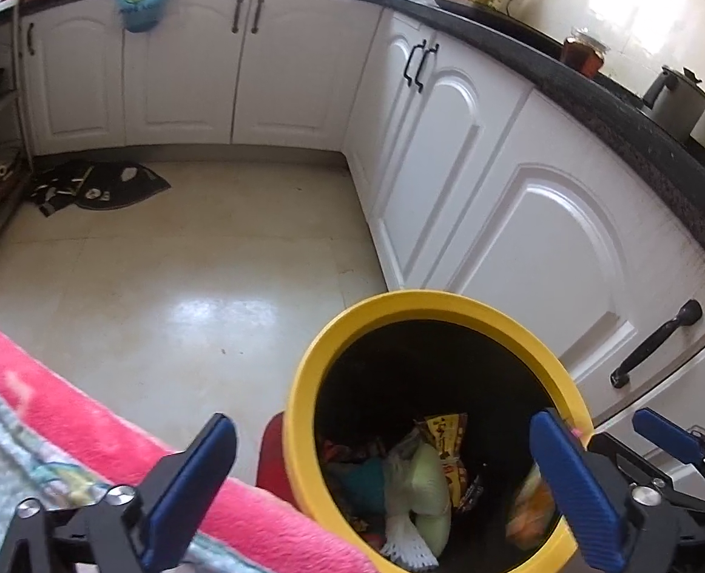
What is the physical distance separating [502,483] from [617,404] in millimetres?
151

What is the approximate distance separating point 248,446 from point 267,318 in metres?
0.333

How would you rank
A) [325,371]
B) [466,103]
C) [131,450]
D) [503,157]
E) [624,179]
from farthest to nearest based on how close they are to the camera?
[466,103] → [503,157] → [624,179] → [325,371] → [131,450]

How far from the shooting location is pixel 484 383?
36.7 centimetres

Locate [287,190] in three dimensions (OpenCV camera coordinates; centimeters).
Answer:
(-23.3, -34.2, 128.6)

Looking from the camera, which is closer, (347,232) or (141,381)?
(141,381)

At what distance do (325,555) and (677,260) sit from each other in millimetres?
355

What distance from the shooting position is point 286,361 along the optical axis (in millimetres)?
841

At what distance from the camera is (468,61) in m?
0.572

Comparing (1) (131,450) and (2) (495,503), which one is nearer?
(1) (131,450)

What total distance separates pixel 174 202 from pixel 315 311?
2.073ft

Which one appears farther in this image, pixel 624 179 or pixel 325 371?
pixel 624 179

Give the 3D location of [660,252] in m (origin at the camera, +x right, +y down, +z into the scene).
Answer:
(0.283, -0.039, 0.259)

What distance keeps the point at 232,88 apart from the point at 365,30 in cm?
47.3

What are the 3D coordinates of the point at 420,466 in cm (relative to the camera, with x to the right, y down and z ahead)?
(6.5, 17.7, 33.4)

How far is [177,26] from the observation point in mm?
862

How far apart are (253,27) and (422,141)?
0.711 metres

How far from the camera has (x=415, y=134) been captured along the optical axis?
789 millimetres

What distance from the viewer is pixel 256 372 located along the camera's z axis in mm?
803

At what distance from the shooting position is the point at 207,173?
126.8 cm

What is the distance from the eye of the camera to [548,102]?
0.394 meters

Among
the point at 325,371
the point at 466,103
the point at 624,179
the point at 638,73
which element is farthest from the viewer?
the point at 638,73

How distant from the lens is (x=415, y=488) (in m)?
0.319
